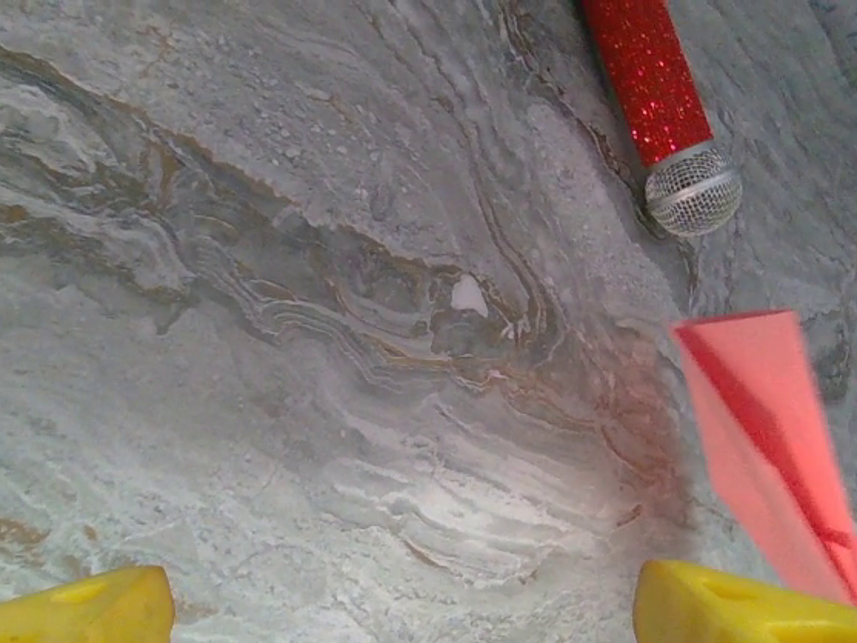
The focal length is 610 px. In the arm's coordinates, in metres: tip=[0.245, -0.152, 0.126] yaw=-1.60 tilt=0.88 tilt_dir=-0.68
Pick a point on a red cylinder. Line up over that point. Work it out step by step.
Red cylinder: at (646, 65)
Going straight down, the gripper lands at: (179, 548)
Offset right in the picture ≈ 0.223 m
Offset up in the picture ≈ 0.250 m
Picture right, in the arm's axes = (cos(yaw), sin(yaw)) = (cos(-1.60), sin(-1.60)) = (-0.029, -1.000)
Picture up, in the arm's axes = (-sin(yaw), cos(yaw)) = (1.000, -0.029)
Move = offset right × picture right + offset up × picture up = 0.223 × (-0.029, -1.000) + 0.250 × (1.000, -0.029) = (0.244, -0.230) m
New position = tip + move = (0.245, -0.152) + (0.244, -0.230) = (0.489, -0.382) m
Length of the move = √(0.244² + (-0.230)²) = 0.335 m
Already lined up (within 0.02 m)? 0.335 ≥ 0.02, so no
